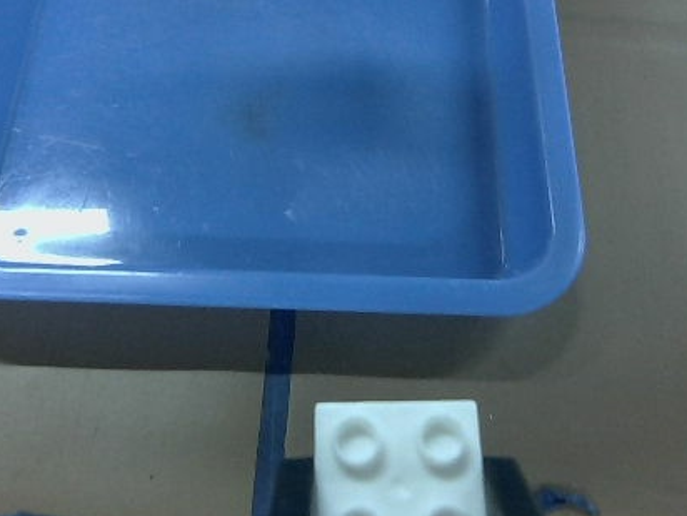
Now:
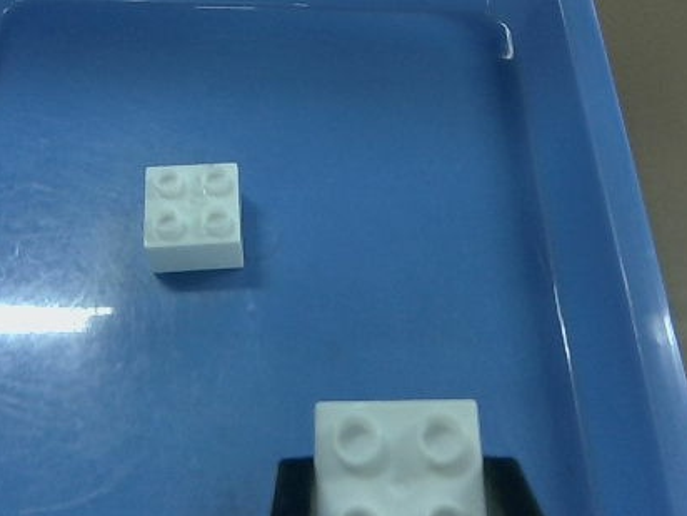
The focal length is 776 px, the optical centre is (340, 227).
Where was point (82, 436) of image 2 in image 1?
[150, 68]
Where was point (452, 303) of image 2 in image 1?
[407, 7]
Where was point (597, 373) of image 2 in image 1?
[501, 44]
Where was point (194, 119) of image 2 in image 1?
out of view
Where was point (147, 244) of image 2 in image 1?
out of view
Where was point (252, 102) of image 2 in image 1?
out of view
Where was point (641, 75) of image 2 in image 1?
out of view
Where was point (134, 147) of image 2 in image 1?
out of view
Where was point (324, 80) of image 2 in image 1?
out of view
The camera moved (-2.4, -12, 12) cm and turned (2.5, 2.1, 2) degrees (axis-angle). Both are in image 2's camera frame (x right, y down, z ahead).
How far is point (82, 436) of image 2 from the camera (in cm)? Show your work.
In image 1: (150, 68)
Lens distortion: small
With the camera's turn undone = (150, 68) rotated by (-2.5, -2.1, -2) degrees = (116, 109)
Shift in y = 109 - 436 = -327 px
Pixels from centre = 109 - 227 = -118 px
Depth = (focal length * move down - pixels from centre * move ahead) / shift = (776 * (-12) - (-118) * 12) / (-327) = (-9312 - (-1416)) / (-327) = -7896 / (-327) = 24.1 cm
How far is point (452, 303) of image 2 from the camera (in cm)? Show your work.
In image 1: (407, 7)
Lens distortion: small
With the camera's turn undone = (407, 7) rotated by (-2.5, -2.1, -2) degrees = (371, 42)
Shift in y = 42 - 303 = -261 px
Pixels from centre = 42 - 227 = -185 px
Depth = (focal length * move down - pixels from centre * move ahead) / shift = (776 * (-12) - (-185) * 12) / (-261) = (-9312 - (-2220)) / (-261) = -7092 / (-261) = 27.2 cm
